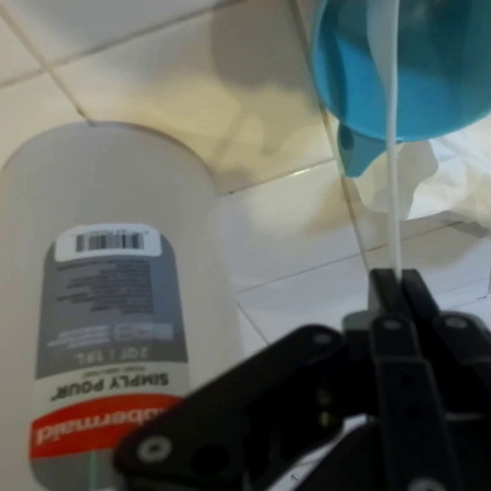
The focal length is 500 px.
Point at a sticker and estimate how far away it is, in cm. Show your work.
Pixel: (112, 374)
Endpoints: (37, 352), (187, 366)
Apparent size = √((187 − 37)² + (366 − 352)²) = 151 px
True size ≈ 5.1 cm
Depth = focal length × true size ÷ apparent size = 500 × 5.1 ÷ 151 = 16.9 cm
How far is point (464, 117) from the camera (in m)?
0.22
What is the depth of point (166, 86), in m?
0.25
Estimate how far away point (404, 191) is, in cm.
29.9
